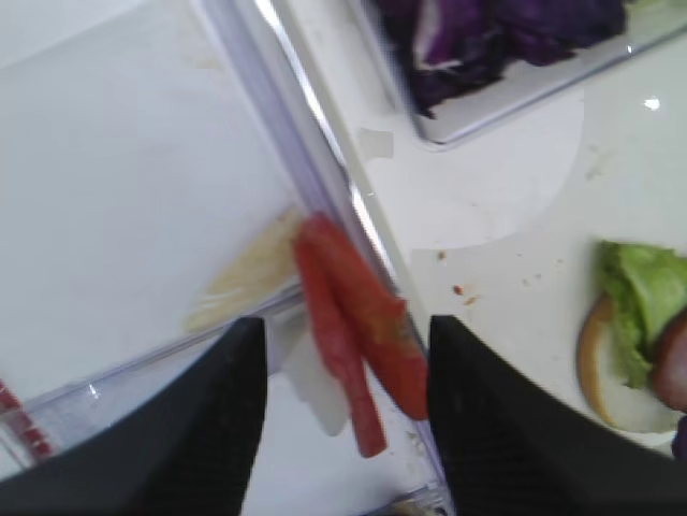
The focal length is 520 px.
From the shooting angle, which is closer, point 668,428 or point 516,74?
point 516,74

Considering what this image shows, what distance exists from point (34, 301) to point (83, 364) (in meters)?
0.035

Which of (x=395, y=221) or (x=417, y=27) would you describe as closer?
(x=417, y=27)

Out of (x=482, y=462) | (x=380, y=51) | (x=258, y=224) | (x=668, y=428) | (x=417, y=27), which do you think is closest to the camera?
(x=482, y=462)

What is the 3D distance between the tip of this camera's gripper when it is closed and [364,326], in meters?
0.079

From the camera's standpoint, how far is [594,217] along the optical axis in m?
0.242

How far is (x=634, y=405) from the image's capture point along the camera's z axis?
263 mm

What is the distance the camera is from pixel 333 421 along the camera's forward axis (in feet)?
0.657

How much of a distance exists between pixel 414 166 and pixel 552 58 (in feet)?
0.216

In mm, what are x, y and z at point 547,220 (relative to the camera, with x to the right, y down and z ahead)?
(92, -6, 240)

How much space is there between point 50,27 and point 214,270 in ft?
0.361

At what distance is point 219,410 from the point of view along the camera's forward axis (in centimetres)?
8.1

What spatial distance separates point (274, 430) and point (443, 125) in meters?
0.165

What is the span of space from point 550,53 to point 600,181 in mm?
76

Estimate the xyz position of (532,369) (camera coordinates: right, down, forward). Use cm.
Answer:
(9.4, 6.8, 26.5)

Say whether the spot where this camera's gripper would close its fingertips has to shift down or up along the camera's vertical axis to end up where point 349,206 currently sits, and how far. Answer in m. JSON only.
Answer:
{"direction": "up", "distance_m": 0.039}

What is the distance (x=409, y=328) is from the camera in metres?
0.195

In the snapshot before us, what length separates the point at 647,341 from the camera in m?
0.236

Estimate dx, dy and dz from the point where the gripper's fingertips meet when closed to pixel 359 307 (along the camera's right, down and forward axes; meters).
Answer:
(0.004, 0.000, 0.075)

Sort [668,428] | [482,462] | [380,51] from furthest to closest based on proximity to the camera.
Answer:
[668,428], [380,51], [482,462]

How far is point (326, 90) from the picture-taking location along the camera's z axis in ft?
0.690

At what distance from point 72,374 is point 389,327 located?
0.481 feet

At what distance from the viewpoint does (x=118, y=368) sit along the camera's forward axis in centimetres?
23.8

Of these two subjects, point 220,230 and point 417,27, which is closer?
point 417,27

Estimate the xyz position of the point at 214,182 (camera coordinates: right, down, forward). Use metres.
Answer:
(-0.054, -0.021, 0.218)

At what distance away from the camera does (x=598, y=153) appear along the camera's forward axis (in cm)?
23.2

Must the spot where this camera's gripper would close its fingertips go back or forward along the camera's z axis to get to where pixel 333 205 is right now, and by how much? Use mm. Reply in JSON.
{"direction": "forward", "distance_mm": 106}
